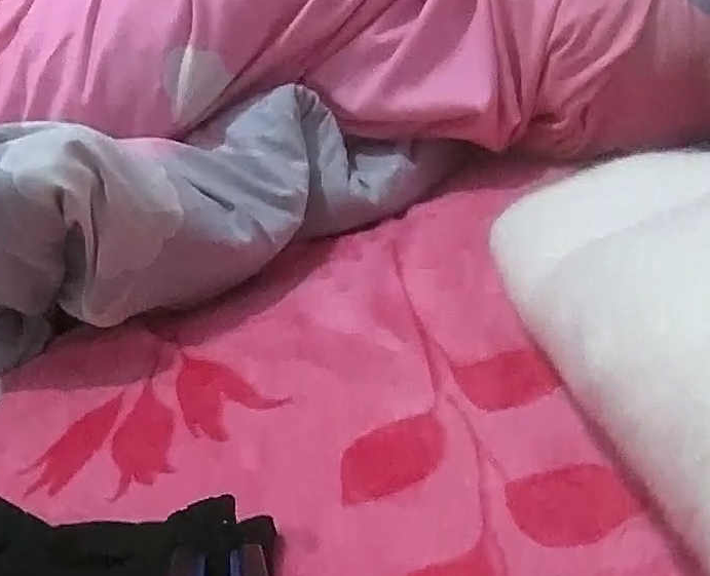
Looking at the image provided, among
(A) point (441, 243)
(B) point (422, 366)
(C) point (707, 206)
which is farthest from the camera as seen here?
(A) point (441, 243)

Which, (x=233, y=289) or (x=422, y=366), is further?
(x=233, y=289)

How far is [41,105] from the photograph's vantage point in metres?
0.456

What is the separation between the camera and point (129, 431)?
0.362 meters

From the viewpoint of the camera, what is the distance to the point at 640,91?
474 millimetres

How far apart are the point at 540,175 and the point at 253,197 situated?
201 mm

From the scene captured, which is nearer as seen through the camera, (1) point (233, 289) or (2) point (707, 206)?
(2) point (707, 206)

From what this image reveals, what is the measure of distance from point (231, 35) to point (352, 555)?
0.352 metres

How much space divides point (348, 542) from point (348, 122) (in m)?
0.335

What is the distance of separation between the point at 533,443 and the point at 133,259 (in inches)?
9.06

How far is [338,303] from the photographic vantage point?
417 mm

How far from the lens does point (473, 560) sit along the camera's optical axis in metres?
0.236

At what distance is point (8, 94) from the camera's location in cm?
45.3

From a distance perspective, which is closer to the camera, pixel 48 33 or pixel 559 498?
pixel 559 498

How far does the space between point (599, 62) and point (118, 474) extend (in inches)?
15.00

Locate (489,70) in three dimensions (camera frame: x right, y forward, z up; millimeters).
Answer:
(92, 490, 144)

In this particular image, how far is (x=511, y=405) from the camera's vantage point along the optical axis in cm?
30.9

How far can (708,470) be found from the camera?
18.5cm

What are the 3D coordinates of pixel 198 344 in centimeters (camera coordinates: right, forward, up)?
(-8.7, 42.1, -3.1)

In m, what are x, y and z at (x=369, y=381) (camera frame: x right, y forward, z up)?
(0.007, 0.348, -0.042)

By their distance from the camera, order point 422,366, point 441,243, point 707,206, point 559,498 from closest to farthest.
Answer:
point 559,498, point 707,206, point 422,366, point 441,243

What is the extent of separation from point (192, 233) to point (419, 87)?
195mm

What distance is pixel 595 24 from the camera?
463 mm
